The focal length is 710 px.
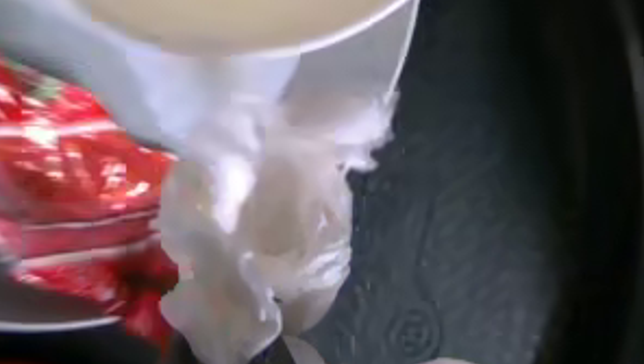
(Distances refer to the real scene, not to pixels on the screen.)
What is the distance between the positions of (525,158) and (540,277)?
1.46 inches

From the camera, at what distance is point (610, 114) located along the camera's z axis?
20.3 centimetres

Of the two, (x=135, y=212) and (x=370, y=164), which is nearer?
(x=135, y=212)

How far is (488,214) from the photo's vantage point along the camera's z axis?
0.696ft

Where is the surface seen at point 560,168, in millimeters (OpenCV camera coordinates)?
(67, -4, 212)

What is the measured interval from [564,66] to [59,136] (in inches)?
5.41

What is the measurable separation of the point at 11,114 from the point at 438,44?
113mm

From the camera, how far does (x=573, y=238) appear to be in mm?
219

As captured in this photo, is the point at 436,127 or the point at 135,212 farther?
the point at 436,127

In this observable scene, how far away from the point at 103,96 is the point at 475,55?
101mm

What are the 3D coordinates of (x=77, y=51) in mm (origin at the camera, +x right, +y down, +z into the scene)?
(-60, -32, 164)

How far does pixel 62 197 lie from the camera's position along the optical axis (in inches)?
6.74

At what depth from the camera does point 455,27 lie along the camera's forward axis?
0.195 meters

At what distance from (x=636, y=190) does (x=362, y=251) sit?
0.076 meters

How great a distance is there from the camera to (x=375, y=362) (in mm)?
219

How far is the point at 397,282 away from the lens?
21.3 centimetres

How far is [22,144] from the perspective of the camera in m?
0.165

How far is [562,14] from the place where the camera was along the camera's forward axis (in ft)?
0.646

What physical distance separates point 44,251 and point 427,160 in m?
0.106

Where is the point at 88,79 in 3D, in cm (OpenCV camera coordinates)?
(-5.7, -2.5, 16.6)
